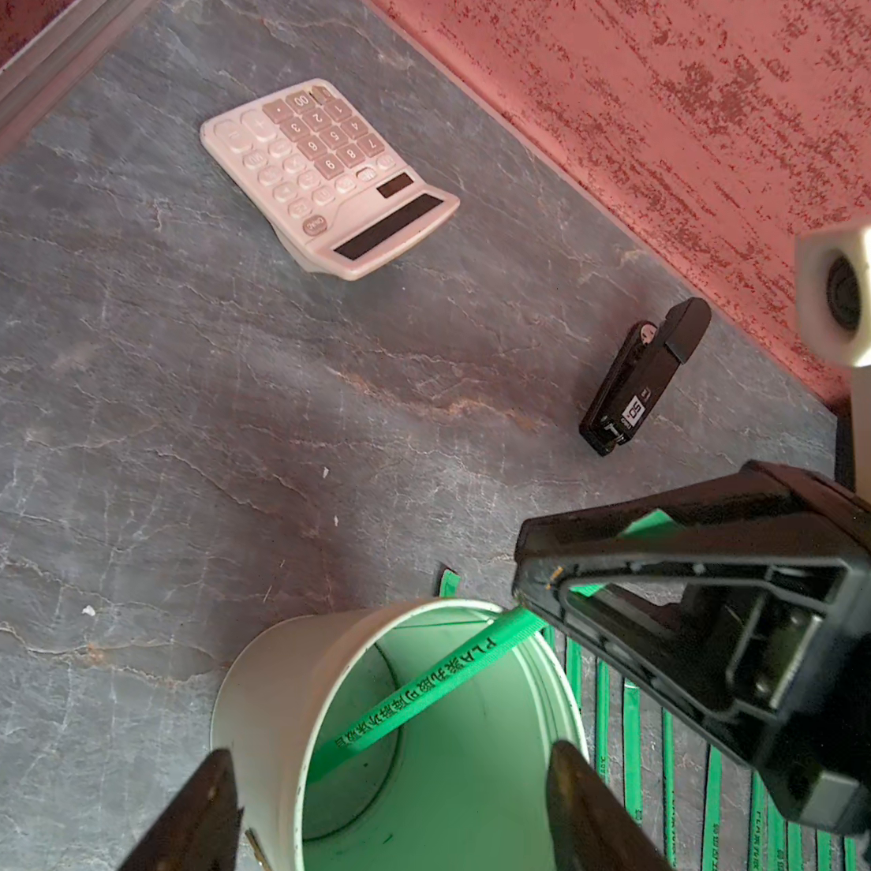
Which horizontal direction in the frame leads the small black gadget to the cup? Answer: Left.
versus the small black gadget, is the cup farther or closer in camera depth? Answer: Closer.
On screen, is the small black gadget positioned down or up compared with the cup? Answer: Up.
